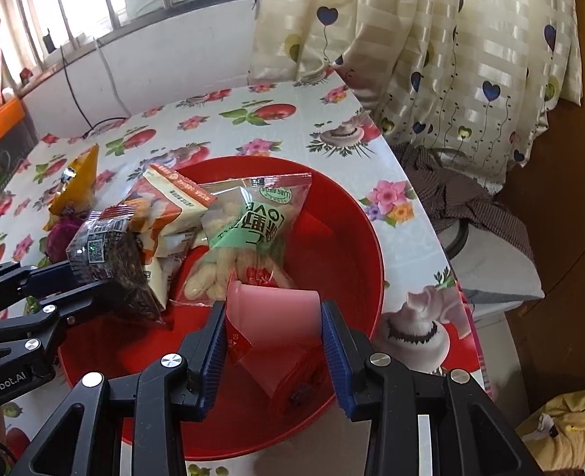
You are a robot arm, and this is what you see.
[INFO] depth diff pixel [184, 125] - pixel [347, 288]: 231 mm
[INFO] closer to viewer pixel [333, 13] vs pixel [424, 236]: pixel [424, 236]
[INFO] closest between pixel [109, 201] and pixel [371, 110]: pixel [109, 201]
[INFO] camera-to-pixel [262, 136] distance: 346 mm
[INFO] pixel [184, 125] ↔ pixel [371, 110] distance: 386 mm
